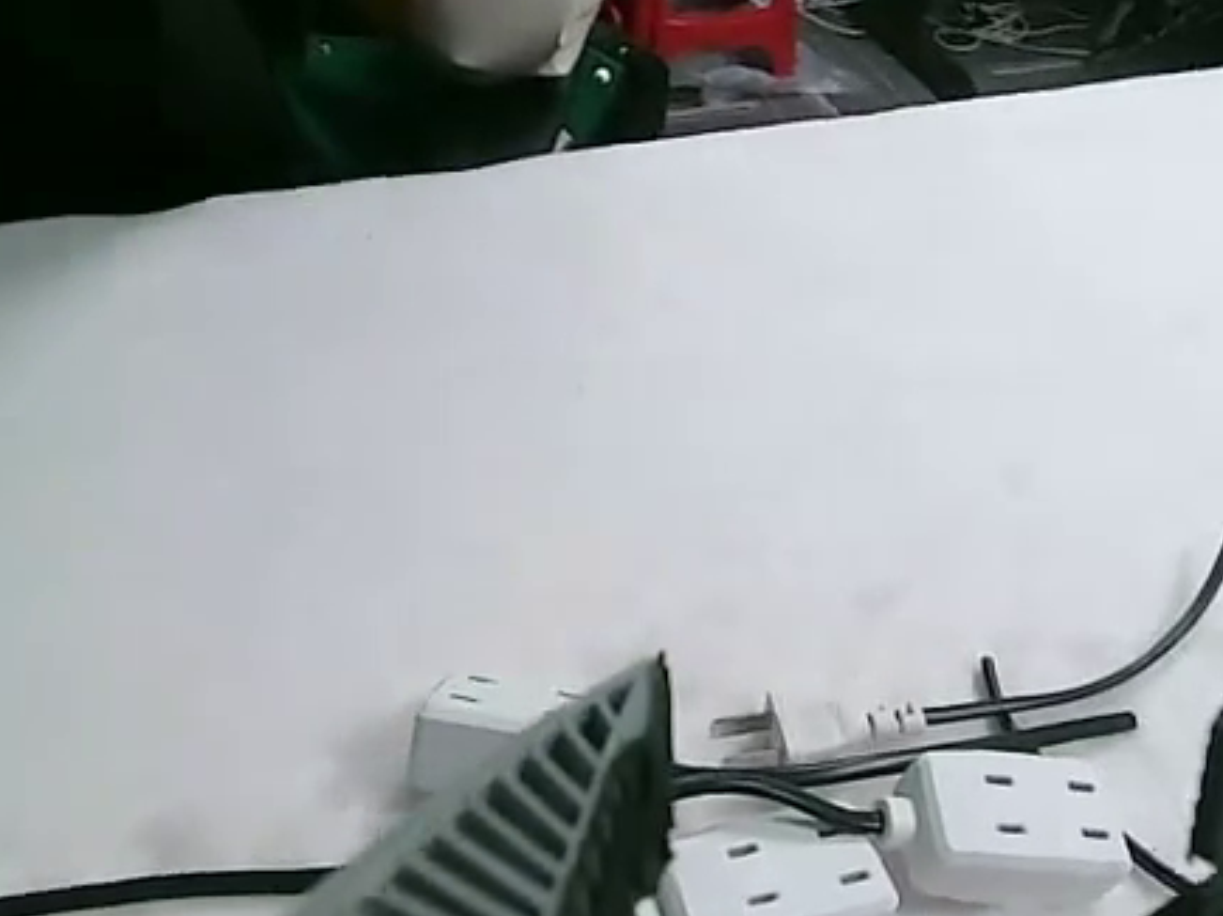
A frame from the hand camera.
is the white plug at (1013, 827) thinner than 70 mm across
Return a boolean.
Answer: True
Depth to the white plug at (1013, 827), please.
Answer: 280 mm.
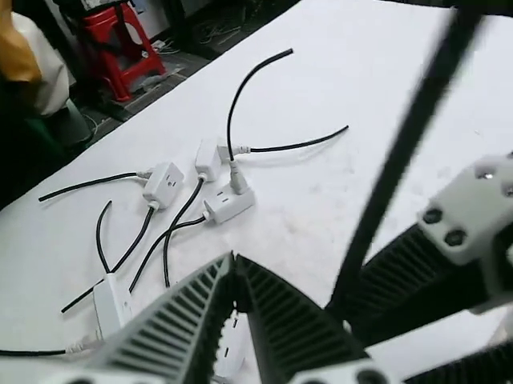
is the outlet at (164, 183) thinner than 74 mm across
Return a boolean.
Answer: True
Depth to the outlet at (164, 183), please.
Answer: 396 mm.
